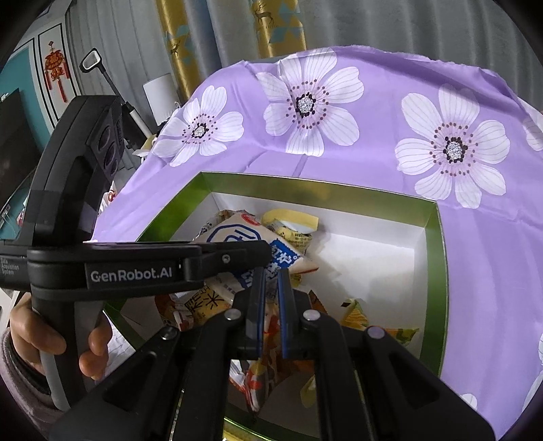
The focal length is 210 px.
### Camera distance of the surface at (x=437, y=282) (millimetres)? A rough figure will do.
111

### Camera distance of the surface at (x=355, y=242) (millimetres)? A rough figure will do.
219

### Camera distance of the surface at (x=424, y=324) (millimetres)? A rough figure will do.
110

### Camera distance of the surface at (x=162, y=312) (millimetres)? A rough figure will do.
158

